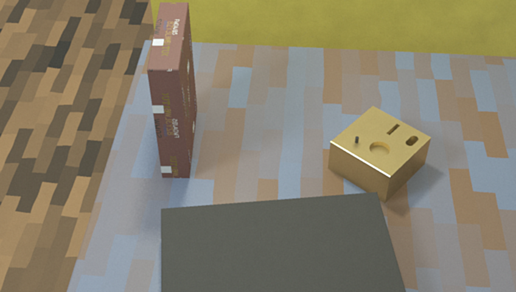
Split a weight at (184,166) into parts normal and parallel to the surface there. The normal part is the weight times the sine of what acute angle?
0°
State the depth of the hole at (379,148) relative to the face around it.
0.6 centimeters
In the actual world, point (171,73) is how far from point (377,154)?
24.2 centimeters
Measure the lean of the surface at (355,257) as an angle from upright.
90°
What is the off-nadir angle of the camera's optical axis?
45°
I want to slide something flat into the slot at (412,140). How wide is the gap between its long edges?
0.9 centimeters
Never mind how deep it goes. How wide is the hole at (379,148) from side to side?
2.3 centimeters
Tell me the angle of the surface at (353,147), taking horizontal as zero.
0°
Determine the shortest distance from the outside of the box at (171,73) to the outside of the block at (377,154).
15.6 centimeters
